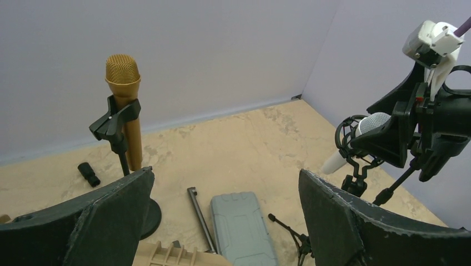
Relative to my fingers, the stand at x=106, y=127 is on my left.
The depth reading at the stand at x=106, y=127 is 347 millimetres.
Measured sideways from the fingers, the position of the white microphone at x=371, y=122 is 209 millimetres to the right.
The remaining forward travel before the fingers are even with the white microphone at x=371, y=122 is 171 millimetres.
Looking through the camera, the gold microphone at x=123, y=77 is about 341 millimetres away.
